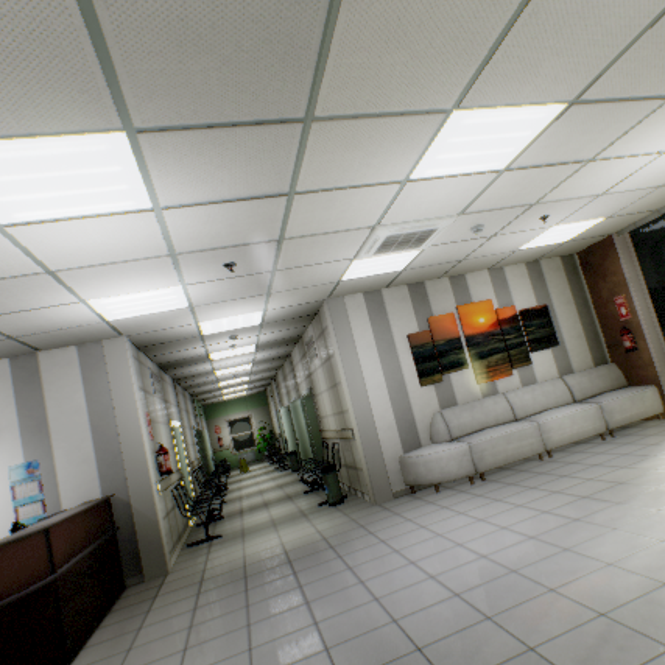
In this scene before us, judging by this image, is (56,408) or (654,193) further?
(56,408)

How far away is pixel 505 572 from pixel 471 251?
182 inches

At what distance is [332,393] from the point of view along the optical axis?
924 centimetres

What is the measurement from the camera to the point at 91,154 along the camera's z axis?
9.89 feet

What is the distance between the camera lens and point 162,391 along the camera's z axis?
10.6 m

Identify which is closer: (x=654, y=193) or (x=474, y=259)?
(x=654, y=193)

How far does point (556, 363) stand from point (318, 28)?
7.78 metres

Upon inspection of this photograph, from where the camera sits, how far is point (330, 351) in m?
8.64

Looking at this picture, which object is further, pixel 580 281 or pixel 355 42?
pixel 580 281

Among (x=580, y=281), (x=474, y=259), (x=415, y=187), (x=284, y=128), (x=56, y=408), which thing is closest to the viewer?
(x=284, y=128)

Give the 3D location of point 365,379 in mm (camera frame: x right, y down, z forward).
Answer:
(568, 739, 7968)

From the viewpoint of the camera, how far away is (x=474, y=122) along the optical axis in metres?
3.49

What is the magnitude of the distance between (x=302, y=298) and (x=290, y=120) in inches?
183

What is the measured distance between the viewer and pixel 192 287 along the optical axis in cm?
590

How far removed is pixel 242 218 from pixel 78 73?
6.51 feet

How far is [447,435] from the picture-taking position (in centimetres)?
775

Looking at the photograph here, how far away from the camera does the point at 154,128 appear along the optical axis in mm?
2901

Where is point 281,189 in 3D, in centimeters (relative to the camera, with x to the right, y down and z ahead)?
(-37, -112, 392)

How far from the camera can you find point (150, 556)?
6970mm

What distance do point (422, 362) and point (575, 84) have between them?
17.5 feet

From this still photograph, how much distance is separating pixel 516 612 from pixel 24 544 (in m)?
3.92

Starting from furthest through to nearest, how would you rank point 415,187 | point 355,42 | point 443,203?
point 443,203 > point 415,187 > point 355,42

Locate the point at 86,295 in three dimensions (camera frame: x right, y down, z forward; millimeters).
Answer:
(-2456, -388, 5373)
